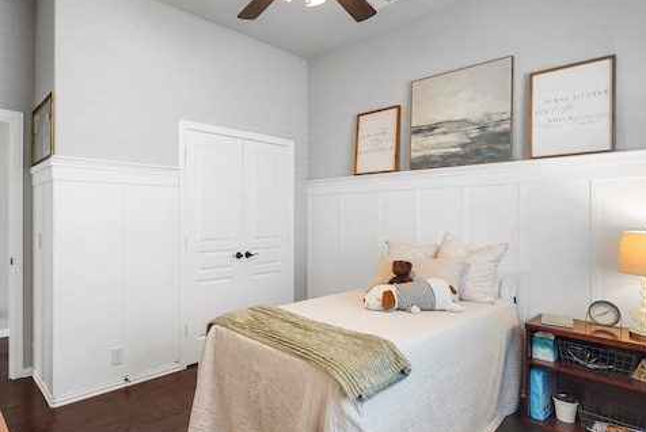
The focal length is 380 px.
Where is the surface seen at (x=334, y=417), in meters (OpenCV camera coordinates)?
(0.04, 0.75, 1.44)

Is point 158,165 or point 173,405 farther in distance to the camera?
point 158,165

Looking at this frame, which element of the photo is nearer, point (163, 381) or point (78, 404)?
point (78, 404)

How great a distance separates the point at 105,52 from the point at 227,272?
6.85ft

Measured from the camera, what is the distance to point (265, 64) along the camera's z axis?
395 centimetres

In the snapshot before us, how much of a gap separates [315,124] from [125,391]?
3.15m

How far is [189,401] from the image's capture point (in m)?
2.65

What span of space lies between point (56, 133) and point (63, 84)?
0.35 m

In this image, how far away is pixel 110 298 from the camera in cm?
274

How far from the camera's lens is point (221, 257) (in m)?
3.52

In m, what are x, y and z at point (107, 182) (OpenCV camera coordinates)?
(-1.64, -0.25, 2.75)

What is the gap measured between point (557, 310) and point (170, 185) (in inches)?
119

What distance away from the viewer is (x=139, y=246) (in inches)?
115

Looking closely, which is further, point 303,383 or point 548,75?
point 548,75

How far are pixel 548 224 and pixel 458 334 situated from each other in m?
1.23

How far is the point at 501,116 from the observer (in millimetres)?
3089

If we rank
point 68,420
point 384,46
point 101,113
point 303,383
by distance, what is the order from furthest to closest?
point 384,46
point 101,113
point 68,420
point 303,383

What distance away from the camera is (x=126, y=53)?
286cm

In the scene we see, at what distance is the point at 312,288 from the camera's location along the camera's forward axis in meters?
4.24

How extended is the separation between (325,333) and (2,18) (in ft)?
11.2

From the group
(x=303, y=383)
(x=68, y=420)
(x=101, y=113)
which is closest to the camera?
(x=303, y=383)

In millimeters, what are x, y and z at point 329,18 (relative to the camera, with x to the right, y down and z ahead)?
(36, -1784, 3503)

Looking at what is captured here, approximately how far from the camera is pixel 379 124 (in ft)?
12.3
